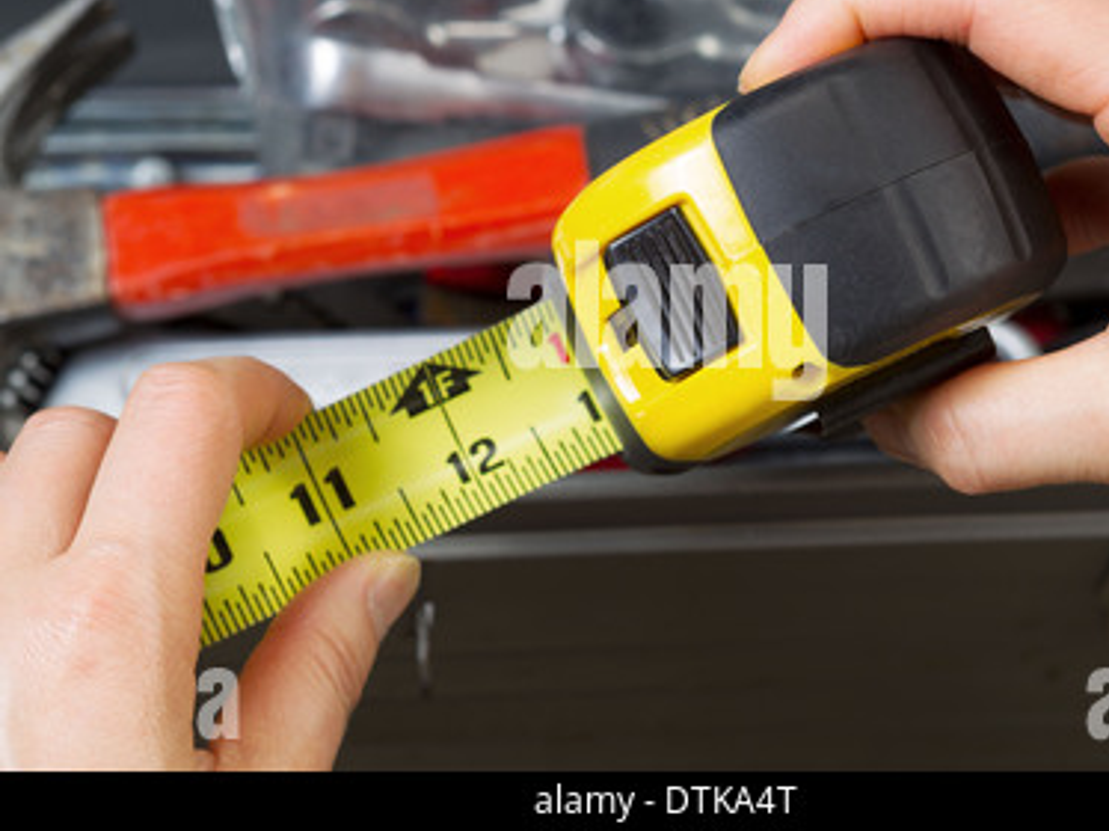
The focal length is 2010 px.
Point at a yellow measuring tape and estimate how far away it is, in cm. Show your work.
Pixel: (404, 464)
Endpoints: (206, 574), (579, 369)
Apparent span = √((579 − 206)² + (574 − 369)²) = 426 px
Real span ≈ 6.6 cm
Depth = focal length × real span ÷ apparent span = 2010 × 6.6 ÷ 426 = 31.1 cm
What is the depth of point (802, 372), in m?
0.277
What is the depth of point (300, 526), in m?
0.313
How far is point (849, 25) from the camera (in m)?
0.298
